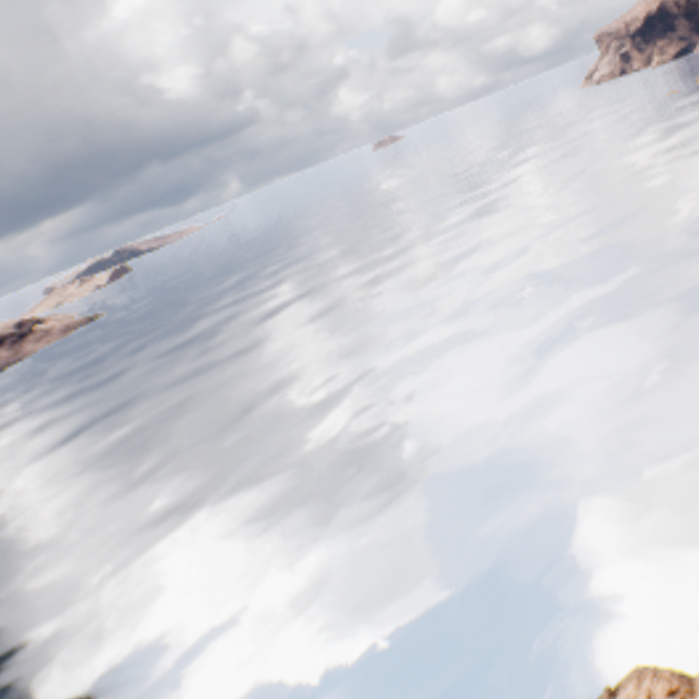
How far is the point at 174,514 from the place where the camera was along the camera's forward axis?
41188mm

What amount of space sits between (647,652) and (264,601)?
1392cm

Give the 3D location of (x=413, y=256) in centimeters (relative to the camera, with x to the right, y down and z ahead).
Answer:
(587, -847, 7558)

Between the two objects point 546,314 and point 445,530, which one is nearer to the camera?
point 445,530

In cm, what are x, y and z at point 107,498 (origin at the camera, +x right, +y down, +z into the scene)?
(-1164, 690, 4824)

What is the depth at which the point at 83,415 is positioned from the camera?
72.5 metres

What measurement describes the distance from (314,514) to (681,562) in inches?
629

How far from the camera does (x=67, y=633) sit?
3472 cm

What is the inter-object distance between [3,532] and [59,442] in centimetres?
1621

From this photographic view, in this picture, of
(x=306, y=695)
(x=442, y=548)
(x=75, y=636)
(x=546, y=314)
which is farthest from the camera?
(x=546, y=314)

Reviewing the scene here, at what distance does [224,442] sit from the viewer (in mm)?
47896

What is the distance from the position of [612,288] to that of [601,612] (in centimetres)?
2438

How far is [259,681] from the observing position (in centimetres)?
2543

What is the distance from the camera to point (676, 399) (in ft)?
92.0

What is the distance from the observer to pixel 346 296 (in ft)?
235

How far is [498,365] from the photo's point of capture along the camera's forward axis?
39.4 m

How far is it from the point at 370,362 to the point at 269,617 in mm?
22618

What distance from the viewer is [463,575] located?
25047 millimetres

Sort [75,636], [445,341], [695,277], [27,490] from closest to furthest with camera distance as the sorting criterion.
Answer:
[75,636] < [695,277] < [445,341] < [27,490]

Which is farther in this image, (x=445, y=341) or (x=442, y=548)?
(x=445, y=341)

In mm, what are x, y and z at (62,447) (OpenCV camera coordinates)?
(-18647, 5824, 64452)

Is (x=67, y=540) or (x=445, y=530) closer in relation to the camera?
(x=445, y=530)

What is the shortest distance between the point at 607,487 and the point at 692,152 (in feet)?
159
